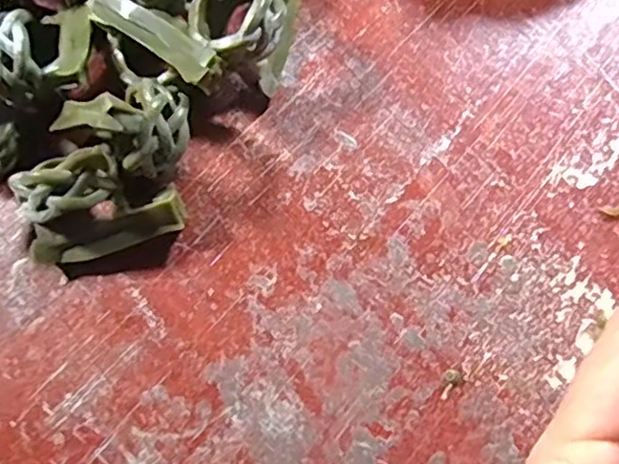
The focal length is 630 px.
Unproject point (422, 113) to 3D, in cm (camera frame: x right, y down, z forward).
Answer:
(3.2, -3.3, 17.5)

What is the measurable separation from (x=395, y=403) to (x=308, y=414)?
22 millimetres

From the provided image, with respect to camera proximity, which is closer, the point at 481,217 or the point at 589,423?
the point at 589,423

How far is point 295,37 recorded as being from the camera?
0.600 ft

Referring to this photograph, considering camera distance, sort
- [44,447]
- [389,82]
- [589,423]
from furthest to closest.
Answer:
[389,82] > [44,447] > [589,423]

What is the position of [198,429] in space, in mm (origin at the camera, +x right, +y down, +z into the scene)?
(-27, 48, 156)

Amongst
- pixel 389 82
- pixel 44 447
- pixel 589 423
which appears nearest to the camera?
pixel 589 423

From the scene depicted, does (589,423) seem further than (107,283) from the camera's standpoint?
No

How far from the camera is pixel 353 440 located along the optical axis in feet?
0.50

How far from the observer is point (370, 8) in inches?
7.27

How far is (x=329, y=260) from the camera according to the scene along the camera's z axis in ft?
0.54

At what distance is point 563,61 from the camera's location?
0.18 m

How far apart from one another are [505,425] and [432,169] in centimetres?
6.8

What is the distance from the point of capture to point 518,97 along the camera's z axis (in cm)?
17.5

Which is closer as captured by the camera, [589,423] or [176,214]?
[589,423]

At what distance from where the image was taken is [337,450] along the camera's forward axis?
0.500ft

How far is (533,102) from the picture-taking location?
0.571 feet

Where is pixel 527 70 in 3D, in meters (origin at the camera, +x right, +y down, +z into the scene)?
(0.062, -0.046, 0.177)

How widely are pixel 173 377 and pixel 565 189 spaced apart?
11.3 centimetres

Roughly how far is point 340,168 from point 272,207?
2.1cm

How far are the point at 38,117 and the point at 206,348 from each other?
0.248ft

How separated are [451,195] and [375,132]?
2.7 centimetres

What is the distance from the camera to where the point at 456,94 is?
176 millimetres
